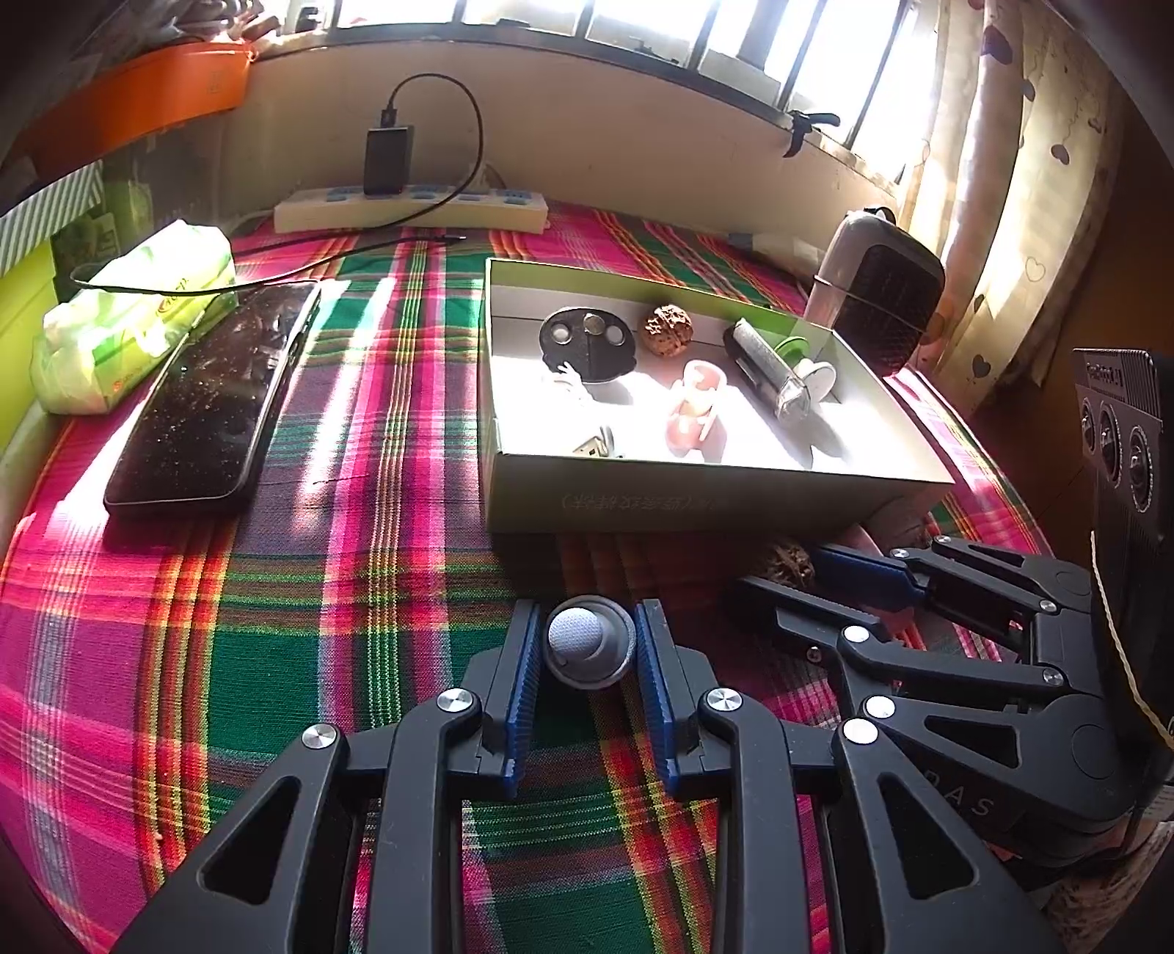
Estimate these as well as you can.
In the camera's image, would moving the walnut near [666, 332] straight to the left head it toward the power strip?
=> yes
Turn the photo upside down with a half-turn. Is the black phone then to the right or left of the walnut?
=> right
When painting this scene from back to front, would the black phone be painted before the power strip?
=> no
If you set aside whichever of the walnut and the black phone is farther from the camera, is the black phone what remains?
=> yes
